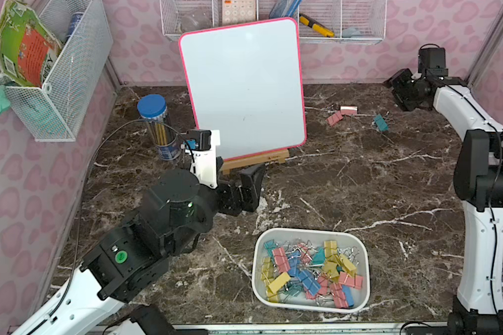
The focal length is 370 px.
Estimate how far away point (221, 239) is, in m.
0.899
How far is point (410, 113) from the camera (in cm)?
115.1
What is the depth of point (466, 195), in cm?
63.6
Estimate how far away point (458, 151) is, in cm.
105.8
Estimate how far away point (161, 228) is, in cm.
47.6
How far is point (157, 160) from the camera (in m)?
1.047
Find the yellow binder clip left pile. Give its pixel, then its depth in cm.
(274, 282), 77.9 cm
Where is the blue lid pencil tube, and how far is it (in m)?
(153, 109), 0.905 m
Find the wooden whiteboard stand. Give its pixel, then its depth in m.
(278, 155), 0.990 m
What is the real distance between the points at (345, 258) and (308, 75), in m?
0.632
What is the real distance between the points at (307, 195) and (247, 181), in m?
0.427
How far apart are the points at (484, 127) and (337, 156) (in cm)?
45.2
